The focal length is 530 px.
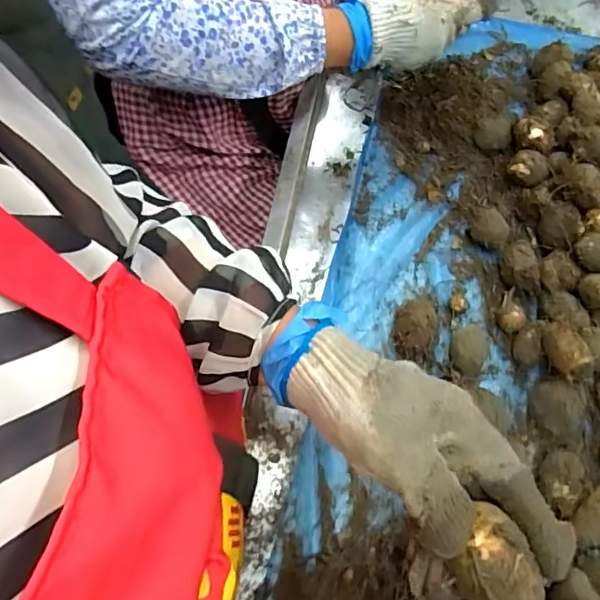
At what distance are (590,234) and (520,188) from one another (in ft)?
0.33

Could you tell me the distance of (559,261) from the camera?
0.49 meters

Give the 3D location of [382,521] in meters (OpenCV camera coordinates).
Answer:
(0.071, 0.181, 0.449)

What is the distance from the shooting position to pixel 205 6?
0.43 metres

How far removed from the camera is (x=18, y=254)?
20.7 centimetres

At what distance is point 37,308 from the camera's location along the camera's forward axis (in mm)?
213

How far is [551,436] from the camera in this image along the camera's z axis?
45.6cm

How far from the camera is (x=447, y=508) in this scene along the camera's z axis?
0.26m

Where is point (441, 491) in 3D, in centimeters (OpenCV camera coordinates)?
(7.1, 9.4, 26.4)

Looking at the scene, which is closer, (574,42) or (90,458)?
(90,458)

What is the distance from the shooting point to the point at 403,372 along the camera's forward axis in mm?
300

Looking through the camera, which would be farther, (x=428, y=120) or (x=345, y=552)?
(x=428, y=120)

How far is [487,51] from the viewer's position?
2.138 ft

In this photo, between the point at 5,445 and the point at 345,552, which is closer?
the point at 5,445

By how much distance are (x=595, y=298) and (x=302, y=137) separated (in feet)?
1.17

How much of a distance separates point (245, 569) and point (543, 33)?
71.2 centimetres

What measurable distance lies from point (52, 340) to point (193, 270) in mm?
137

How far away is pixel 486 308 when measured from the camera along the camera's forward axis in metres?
0.51

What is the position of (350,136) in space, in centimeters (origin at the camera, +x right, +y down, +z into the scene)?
(6.1, -19.4, 60.7)

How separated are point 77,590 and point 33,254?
0.388ft

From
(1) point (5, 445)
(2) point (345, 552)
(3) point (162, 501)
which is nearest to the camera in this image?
(1) point (5, 445)

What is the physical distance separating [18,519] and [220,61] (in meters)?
0.38

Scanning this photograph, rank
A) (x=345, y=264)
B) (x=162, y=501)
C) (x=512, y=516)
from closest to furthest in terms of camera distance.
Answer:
(x=162, y=501), (x=512, y=516), (x=345, y=264)
